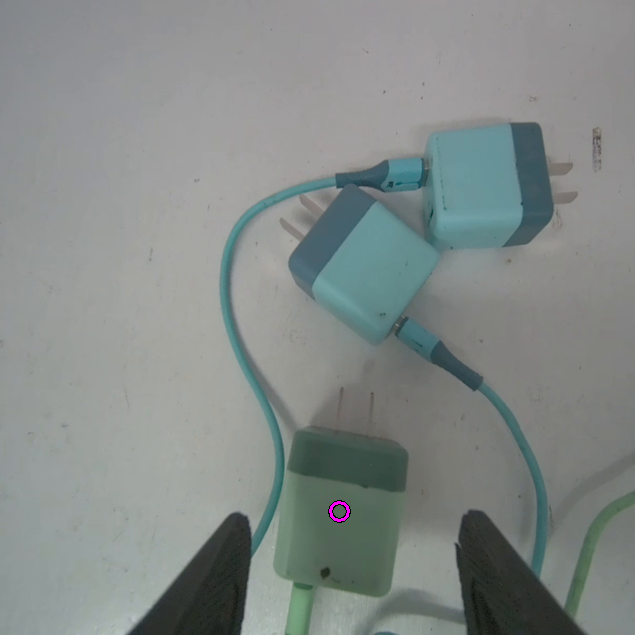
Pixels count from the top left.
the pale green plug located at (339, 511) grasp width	4 cm.
